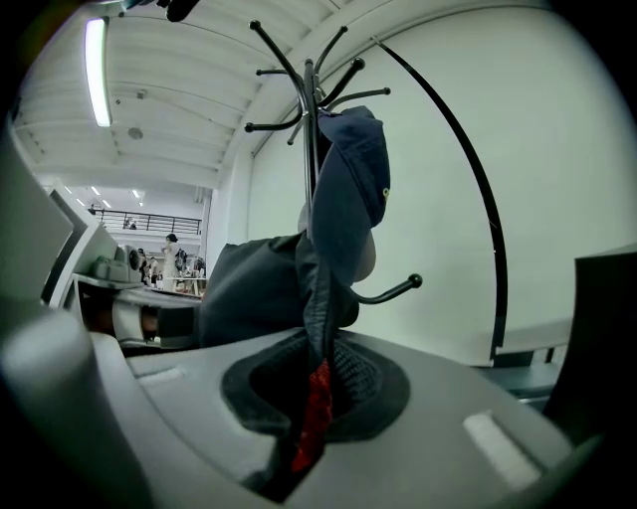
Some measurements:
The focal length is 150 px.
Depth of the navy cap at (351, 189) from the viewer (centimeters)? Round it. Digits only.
13
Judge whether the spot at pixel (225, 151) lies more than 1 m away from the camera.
Yep
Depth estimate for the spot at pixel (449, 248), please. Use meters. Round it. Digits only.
0.36
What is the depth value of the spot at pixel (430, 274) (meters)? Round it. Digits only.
0.40
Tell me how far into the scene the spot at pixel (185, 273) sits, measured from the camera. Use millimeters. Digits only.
2150
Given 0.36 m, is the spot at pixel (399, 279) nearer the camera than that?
Nope
